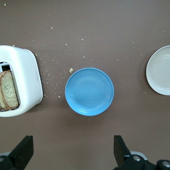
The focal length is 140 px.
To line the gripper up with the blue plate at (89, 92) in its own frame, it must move 0.2 cm up.
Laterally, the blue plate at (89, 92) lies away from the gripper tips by 3.8 cm to the right.
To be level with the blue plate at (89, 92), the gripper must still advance 41.4 cm.
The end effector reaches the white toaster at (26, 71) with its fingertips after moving 17.3 cm to the left, 8.8 cm up and 29.1 cm forward.
